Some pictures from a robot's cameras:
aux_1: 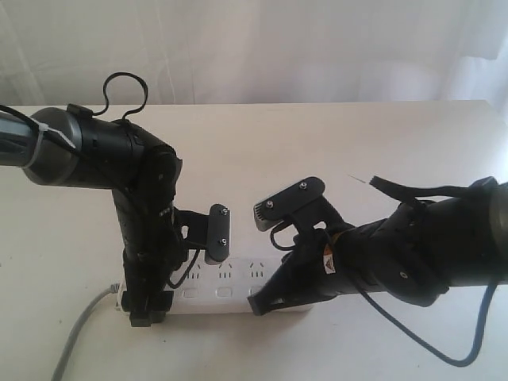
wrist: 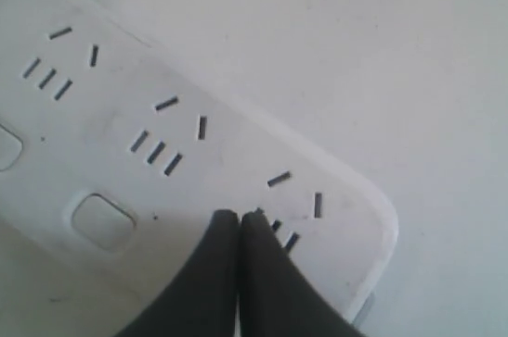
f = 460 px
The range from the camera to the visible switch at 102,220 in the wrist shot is 0.15 m.
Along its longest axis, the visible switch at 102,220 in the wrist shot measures 0.02 m.
